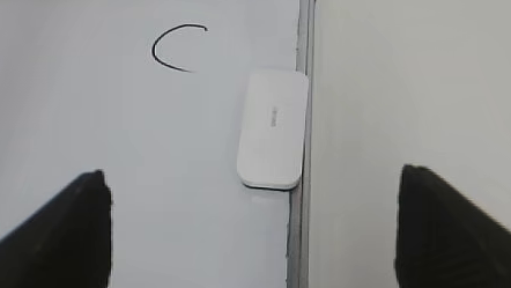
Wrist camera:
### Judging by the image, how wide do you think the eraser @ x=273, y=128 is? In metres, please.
0.063 metres

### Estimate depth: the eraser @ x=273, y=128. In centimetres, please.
55.1 centimetres

